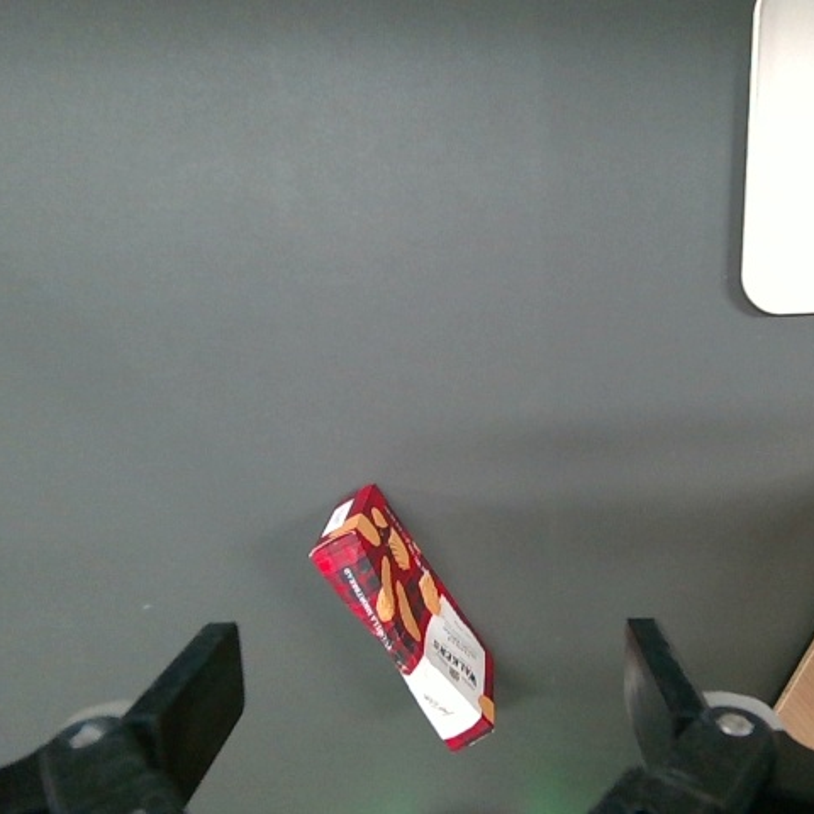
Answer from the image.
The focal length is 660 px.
| remaining fingertip advance to the box seen at (x=406, y=616) | 355 millimeters. |
| TCP lateral offset to the box seen at (x=406, y=616) | Left: 44 millimeters. |
